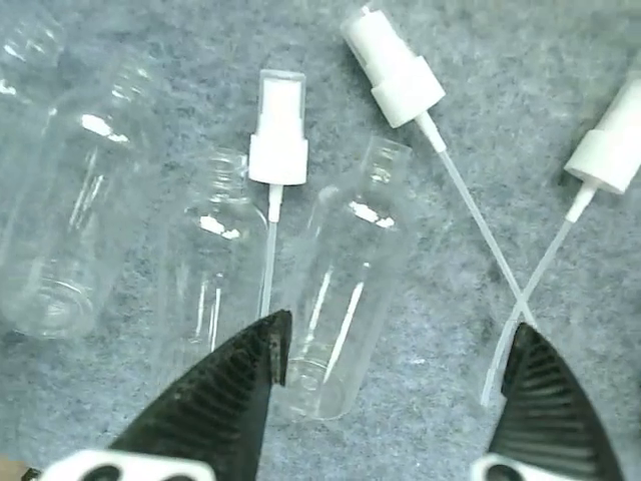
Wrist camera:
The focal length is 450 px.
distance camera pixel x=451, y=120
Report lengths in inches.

7.1 inches

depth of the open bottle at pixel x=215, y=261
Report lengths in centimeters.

20.1 centimeters

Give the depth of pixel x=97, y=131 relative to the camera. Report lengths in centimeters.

18.6 centimeters

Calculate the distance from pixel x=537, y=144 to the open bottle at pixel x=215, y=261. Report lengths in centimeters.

14.4 centimeters

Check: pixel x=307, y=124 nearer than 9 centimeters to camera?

nope

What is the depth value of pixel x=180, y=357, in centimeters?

21.4 centimeters

